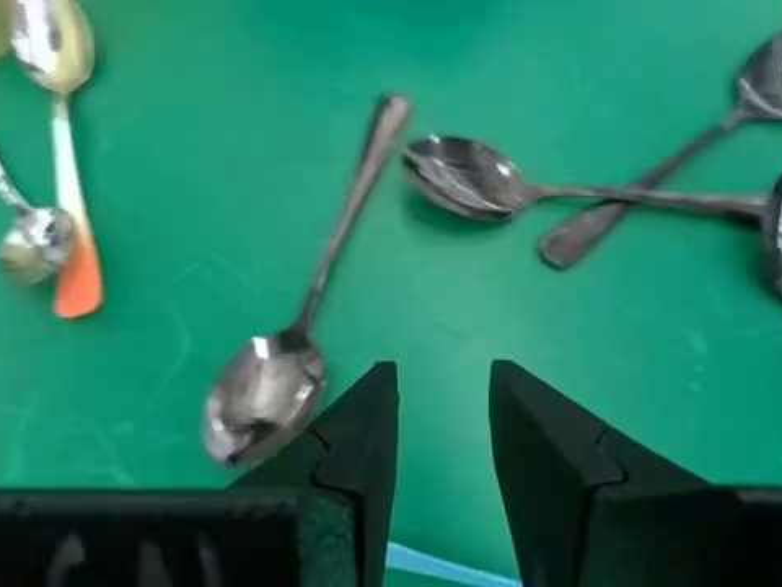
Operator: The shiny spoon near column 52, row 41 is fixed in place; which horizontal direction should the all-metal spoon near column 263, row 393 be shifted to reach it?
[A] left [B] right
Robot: A
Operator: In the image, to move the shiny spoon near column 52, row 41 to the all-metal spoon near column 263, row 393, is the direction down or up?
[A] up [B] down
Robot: B
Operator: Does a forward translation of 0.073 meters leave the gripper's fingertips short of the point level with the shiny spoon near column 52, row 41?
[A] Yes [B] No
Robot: A
